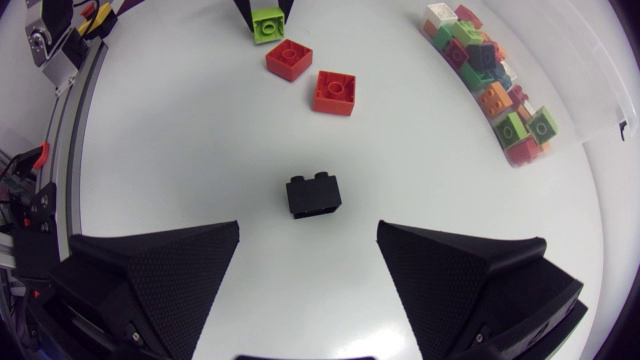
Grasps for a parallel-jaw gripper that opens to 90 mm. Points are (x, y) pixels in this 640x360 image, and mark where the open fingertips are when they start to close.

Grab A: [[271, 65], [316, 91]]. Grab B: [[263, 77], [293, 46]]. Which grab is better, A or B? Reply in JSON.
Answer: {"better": "B", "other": "blocked"}

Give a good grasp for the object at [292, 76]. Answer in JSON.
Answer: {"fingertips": [[262, 84], [314, 50]]}

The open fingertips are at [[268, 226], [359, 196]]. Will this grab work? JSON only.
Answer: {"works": true}

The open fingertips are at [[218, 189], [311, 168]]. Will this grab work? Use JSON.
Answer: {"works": false, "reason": "slips"}

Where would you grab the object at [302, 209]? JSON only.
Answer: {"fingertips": [[305, 168], [318, 230]]}

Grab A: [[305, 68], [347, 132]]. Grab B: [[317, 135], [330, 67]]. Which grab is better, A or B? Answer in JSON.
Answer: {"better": "B", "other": "blocked"}

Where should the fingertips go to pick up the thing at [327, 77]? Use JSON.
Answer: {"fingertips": [[302, 94], [364, 104]]}

